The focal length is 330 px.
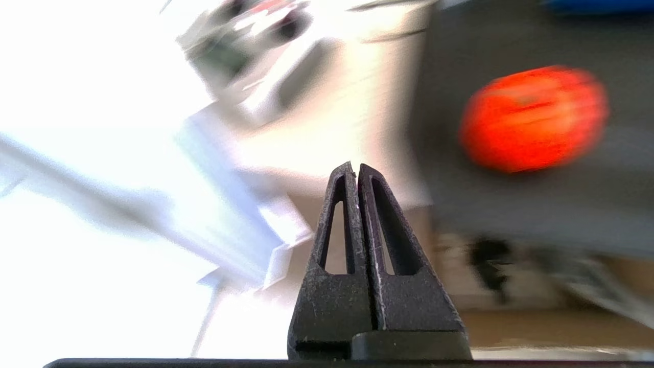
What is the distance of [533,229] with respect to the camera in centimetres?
25.7

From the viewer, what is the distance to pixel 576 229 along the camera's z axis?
0.822 feet

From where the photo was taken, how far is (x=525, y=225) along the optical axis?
258 mm

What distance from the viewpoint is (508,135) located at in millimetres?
248

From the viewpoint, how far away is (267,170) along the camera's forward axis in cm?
35.4

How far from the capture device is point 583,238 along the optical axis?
0.246 m

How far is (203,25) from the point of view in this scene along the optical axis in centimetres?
38.8

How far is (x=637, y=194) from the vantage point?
254 mm

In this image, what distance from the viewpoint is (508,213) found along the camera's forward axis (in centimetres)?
26.7
